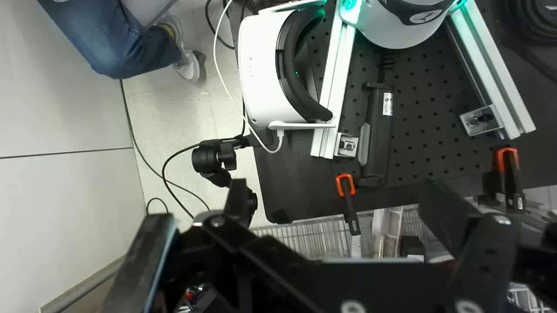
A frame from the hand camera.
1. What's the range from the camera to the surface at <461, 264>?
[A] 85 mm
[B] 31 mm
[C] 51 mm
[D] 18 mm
A
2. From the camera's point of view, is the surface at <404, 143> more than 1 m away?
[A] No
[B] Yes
A
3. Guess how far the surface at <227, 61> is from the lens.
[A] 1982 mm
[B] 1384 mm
B
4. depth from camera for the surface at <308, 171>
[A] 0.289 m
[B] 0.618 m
B
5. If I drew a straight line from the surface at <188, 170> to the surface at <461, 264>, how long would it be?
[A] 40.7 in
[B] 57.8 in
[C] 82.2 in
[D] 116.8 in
B
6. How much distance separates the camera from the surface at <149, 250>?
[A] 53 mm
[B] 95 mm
B
